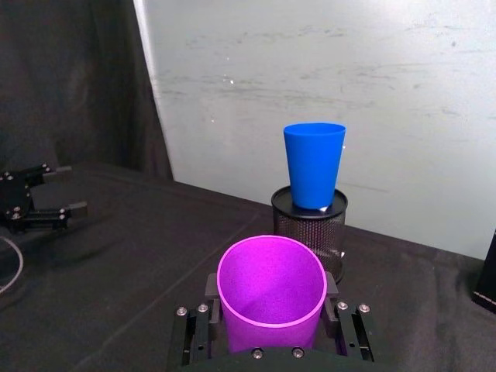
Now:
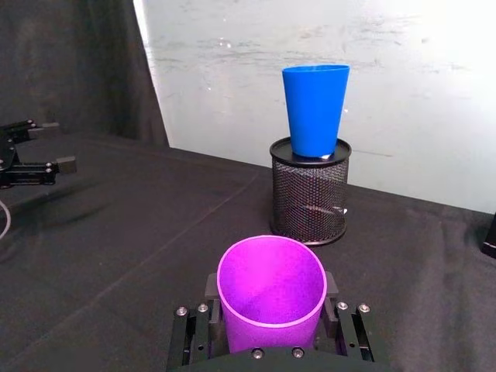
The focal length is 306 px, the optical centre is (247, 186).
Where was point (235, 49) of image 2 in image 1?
[238, 85]
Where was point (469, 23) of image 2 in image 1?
[457, 73]
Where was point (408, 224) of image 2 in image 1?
[403, 269]
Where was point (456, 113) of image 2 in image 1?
[448, 154]
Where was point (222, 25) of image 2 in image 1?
[226, 63]
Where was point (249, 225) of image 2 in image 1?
hidden
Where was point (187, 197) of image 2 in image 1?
[190, 236]
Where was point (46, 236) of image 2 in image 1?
[55, 276]
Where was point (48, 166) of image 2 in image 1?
[61, 212]
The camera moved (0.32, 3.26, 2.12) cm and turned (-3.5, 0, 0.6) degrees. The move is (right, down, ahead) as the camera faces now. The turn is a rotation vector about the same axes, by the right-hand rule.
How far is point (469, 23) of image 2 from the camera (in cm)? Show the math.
In image 1: (457, 73)
Lens distortion: small
With the camera's turn undone = (457, 73) rotated by (3.5, 0, -0.6) degrees = (461, 49)
Parallax in y = 49 - 23 = 26 px
Pixels from centre = 49 - 186 = -137 px
Depth = (focal length · move down - pixels from centre · move ahead) / parallax = (306 · 3.26 - (-137) · 2.12) / 26 = (997.56 - (-290.44)) / 26 = 1288 / 26 = 49.5 cm
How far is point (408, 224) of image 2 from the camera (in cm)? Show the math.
In image 1: (403, 269)
Lens distortion: small
With the camera's turn undone = (403, 269) rotated by (3.5, 0, -0.6) degrees = (402, 248)
Parallax in y = 248 - 224 = 24 px
Pixels from centre = 248 - 186 = 62 px
Depth = (focal length · move down - pixels from centre · move ahead) / parallax = (306 · 3.26 - 62 · 2.12) / 24 = (997.56 - 131.44) / 24 = 866.12 / 24 = 36.1 cm
